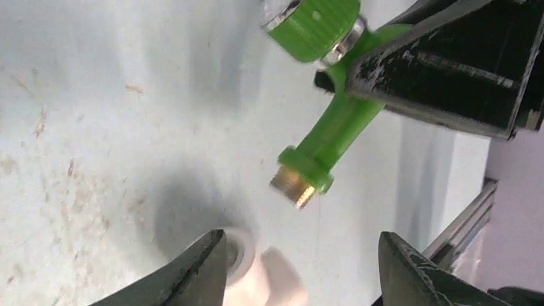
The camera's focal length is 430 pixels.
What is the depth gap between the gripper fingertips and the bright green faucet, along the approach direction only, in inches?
2.9
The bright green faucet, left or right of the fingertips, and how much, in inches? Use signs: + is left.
-0.2
